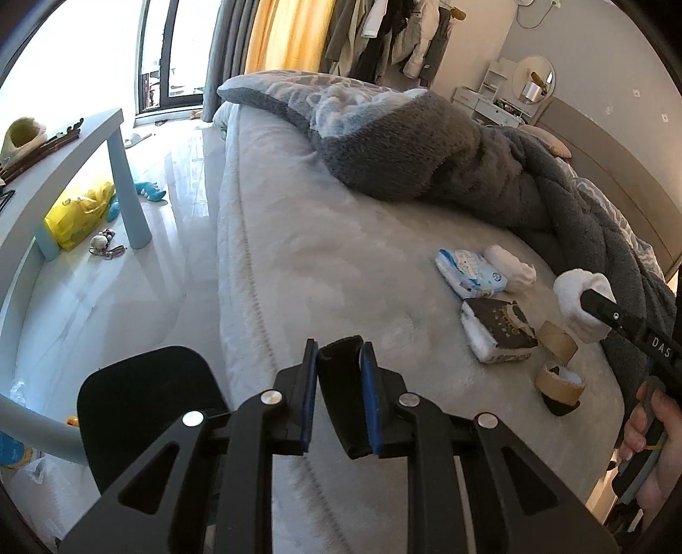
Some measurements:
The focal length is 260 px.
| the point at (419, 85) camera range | 1483mm. |
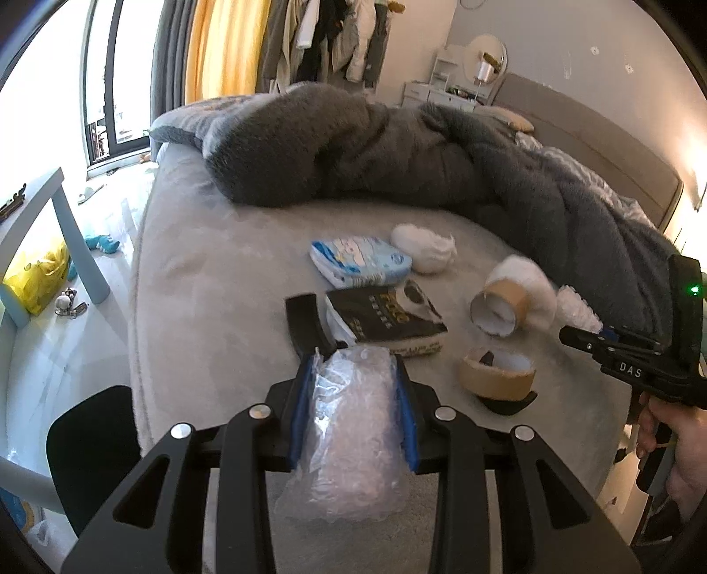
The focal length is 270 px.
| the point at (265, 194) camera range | 260mm. |
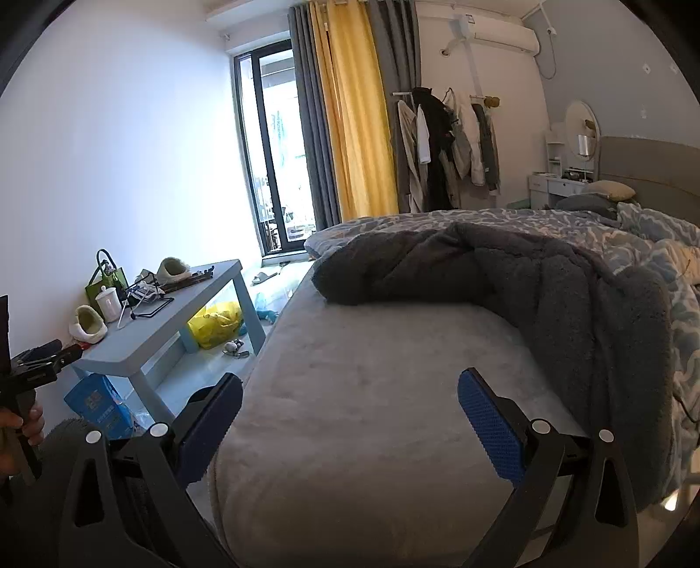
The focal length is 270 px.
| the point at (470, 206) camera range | 2068mm. |
